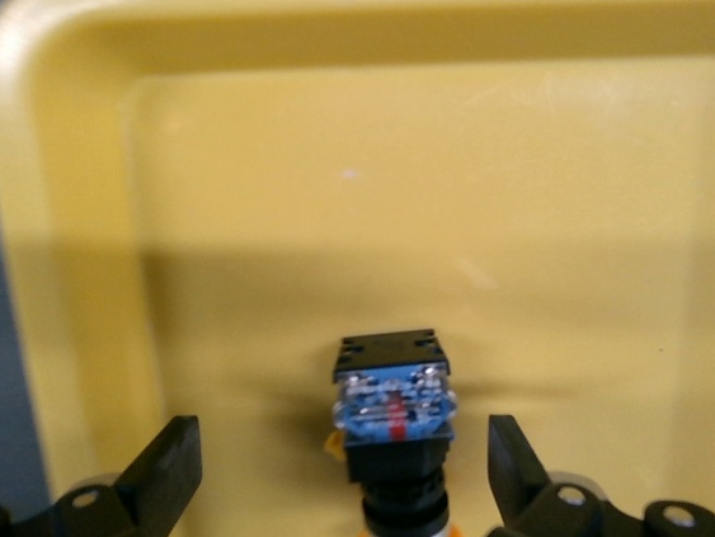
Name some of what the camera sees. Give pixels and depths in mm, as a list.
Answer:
- yellow-capped button (393,415): 146 mm

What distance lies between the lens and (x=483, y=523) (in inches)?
7.47

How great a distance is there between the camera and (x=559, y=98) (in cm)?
15.4

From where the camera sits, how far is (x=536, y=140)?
15.7cm

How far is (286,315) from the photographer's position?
0.171 m

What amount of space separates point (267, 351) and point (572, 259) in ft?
0.361

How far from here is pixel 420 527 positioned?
0.511ft

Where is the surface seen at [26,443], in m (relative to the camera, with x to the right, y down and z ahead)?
(-0.125, 0.066, 0.187)

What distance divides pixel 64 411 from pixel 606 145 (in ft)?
0.617

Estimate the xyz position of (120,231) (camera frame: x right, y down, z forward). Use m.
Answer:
(-0.076, -0.012, 0.157)

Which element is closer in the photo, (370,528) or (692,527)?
(692,527)

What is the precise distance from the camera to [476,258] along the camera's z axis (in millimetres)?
166

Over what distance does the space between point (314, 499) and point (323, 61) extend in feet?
0.513

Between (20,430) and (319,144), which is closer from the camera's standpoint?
(319,144)

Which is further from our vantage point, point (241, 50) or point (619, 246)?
point (619, 246)

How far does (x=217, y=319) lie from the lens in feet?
0.563

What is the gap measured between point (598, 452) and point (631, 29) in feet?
0.475

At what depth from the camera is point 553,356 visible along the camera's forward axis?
173mm
